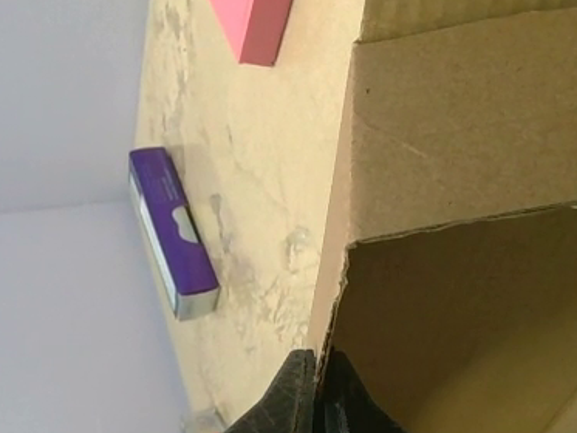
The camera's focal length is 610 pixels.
### Does the small purple packet have a width below 3cm? Return JSON.
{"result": false}

### Which way should someone move the small purple packet so it appears centred left-to-right in the photo, with the camera unchanged? Return JSON.
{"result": "right"}

